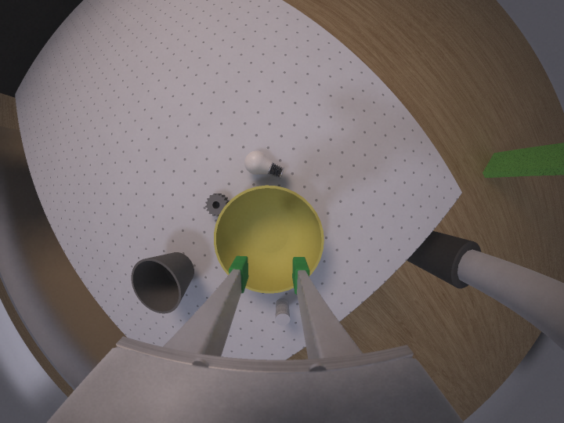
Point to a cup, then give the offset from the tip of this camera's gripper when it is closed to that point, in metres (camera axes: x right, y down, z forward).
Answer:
[161, 282], offset (-0.168, 0.061, 0.115)

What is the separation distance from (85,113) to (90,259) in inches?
11.14

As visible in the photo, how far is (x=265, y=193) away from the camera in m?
0.269

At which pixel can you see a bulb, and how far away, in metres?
(262, 164), 0.267 metres

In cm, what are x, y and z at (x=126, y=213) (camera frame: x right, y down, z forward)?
(-25.0, 0.3, 29.6)

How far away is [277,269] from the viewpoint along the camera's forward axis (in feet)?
0.950

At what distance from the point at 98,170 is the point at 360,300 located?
49.1 centimetres

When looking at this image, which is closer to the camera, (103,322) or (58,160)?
(58,160)

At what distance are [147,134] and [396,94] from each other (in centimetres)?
139.8

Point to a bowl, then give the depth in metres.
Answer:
[269,236], 0.298 metres

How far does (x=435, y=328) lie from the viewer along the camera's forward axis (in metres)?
1.262

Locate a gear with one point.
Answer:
(213, 204)

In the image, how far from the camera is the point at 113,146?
0.287 metres

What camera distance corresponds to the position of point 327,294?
0.310 metres

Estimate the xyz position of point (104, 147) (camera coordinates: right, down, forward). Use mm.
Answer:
(-307, -111, 287)

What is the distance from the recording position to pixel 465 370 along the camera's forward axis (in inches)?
52.45

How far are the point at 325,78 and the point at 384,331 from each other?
5.044 feet

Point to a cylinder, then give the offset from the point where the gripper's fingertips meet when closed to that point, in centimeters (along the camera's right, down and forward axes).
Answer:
(282, 312), offset (0.9, 8.7, 10.2)

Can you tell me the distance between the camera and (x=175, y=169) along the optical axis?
0.293 metres

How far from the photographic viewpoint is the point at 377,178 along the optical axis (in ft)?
0.977

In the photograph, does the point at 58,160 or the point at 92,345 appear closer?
the point at 58,160

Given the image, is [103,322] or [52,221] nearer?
[52,221]
